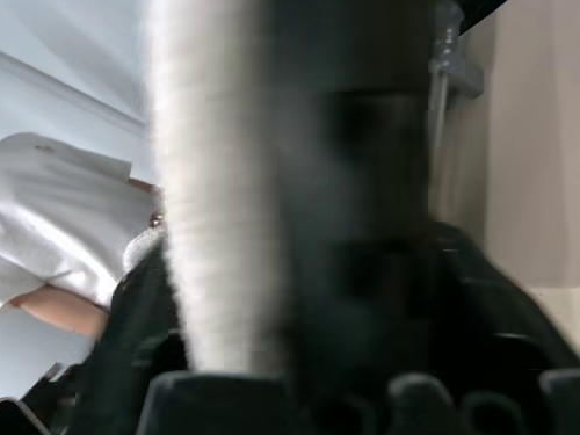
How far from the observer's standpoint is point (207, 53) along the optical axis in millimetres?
65

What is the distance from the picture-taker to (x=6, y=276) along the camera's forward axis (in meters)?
0.966

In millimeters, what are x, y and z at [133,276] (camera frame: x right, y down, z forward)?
(-26, 10, 76)

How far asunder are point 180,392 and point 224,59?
0.045m

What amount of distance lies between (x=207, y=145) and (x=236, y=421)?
0.122ft

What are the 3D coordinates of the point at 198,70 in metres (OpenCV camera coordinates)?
(-0.013, -0.021, 0.065)

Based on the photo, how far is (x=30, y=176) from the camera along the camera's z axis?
1057 millimetres

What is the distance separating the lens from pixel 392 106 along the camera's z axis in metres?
0.069

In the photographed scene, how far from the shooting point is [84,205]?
1.070 metres

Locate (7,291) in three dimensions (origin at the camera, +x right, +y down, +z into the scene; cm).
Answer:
(-60.0, 15.8, 95.8)

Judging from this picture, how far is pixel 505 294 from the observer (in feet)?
0.227

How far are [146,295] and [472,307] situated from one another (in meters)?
0.049

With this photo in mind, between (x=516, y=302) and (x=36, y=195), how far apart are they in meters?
1.142

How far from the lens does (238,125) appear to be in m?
0.066

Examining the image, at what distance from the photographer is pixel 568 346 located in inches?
2.59

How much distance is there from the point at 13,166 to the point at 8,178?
0.044 meters

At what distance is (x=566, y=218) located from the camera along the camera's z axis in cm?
35.0
